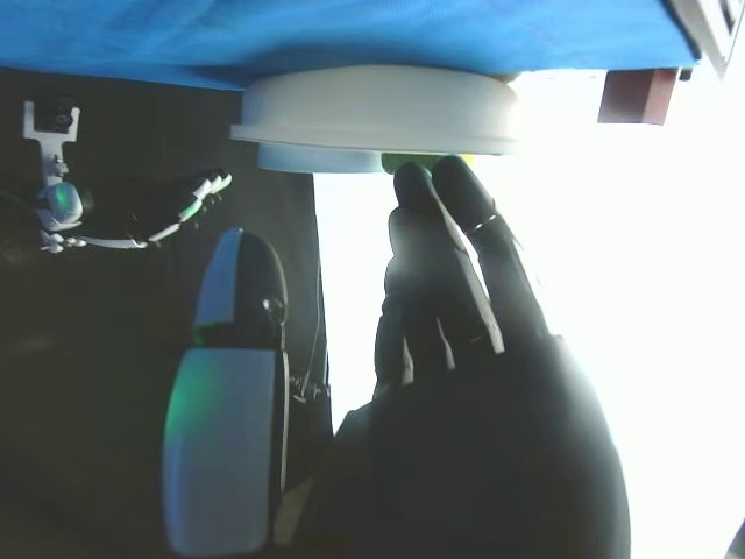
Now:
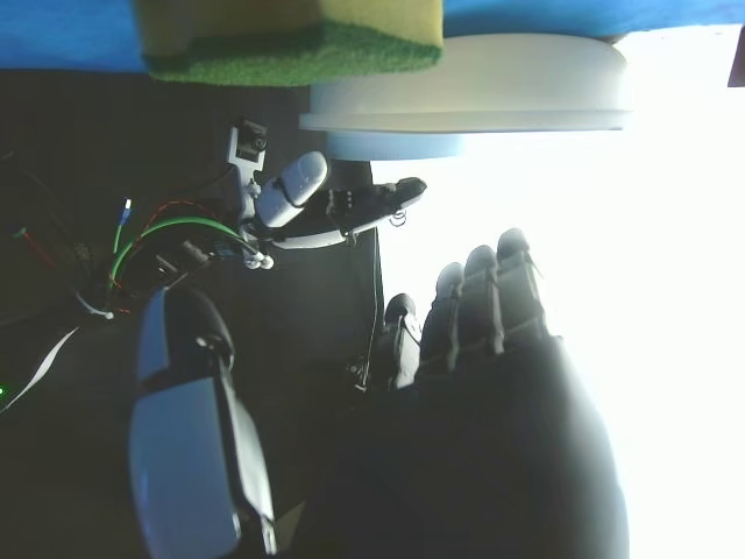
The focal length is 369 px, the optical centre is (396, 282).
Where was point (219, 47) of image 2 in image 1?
moved
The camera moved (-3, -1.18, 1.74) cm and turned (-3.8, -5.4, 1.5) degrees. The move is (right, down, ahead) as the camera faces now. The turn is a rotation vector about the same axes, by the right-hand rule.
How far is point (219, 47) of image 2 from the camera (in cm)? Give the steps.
Match in image 1: it moved, so can't triangulate
Depth ≈ 10.8 cm
